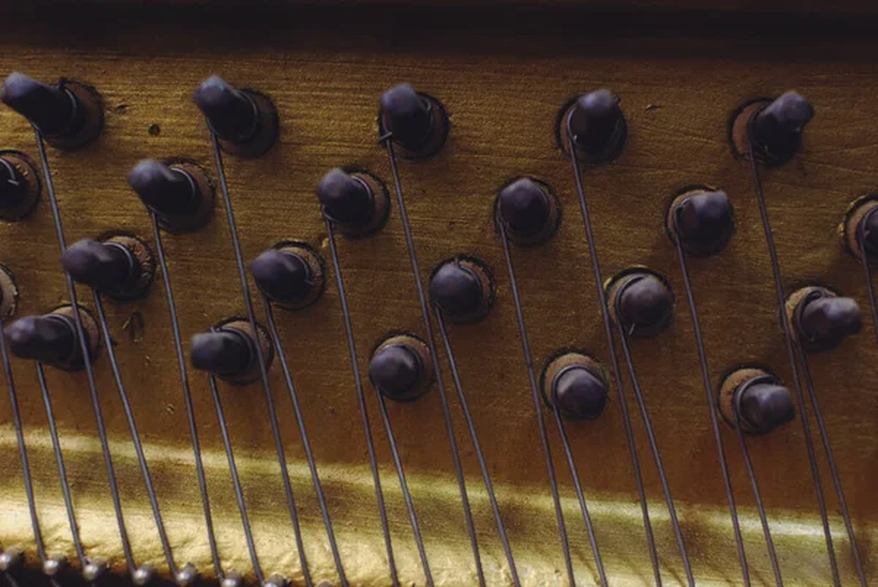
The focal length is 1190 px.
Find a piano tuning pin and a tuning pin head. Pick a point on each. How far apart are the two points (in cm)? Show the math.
Piano tuning pin: at (111, 265), depth ≈ 19.1 cm
Tuning pin head: at (779, 128), depth ≈ 18.2 cm
Offset in the image plane ≈ 10.7 cm
Depth offset = 19.1 - 18.2 = 0.9 cm
Straight-line distance = √(offset in the image plane² + depth offset²) = √(10.7² + 0.9²) = 10.7 cm
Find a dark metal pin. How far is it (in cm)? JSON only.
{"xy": [173, 193], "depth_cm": 19.0}
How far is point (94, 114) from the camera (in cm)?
20.0
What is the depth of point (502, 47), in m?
0.194
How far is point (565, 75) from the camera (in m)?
0.194
